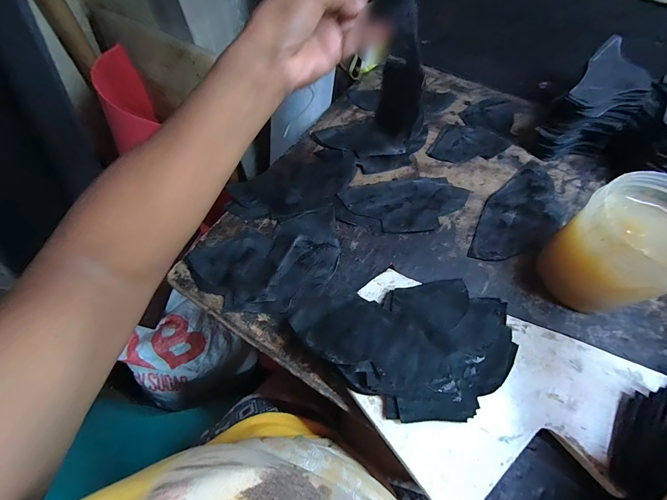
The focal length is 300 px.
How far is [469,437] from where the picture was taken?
0.958ft

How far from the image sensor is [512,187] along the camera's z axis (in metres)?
0.468

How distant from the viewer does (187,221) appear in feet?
0.857

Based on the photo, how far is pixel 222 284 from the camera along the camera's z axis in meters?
0.391

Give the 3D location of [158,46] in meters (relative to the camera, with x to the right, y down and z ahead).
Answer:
(-0.304, -0.354, 0.528)

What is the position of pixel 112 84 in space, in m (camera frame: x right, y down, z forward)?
(-0.396, -0.297, 0.543)

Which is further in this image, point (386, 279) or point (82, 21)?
point (82, 21)

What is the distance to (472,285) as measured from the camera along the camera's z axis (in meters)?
0.394

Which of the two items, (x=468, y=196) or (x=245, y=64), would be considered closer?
(x=245, y=64)

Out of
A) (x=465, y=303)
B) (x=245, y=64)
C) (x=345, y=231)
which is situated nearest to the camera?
(x=245, y=64)

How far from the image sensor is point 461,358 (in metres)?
0.305

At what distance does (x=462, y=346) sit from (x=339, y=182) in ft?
0.932

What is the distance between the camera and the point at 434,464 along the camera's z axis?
285mm

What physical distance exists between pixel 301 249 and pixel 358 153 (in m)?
0.200

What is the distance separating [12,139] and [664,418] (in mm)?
1036

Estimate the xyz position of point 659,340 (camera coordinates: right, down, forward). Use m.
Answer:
(0.384, 0.107, 0.357)

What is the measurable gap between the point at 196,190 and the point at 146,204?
37 millimetres

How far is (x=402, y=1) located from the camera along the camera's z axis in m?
0.252

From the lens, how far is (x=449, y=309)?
1.081 ft

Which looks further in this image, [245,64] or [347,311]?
[347,311]

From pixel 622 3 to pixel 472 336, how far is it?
22.68 inches

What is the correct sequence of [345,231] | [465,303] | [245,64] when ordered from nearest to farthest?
[245,64], [465,303], [345,231]

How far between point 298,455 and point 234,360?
22.41 inches
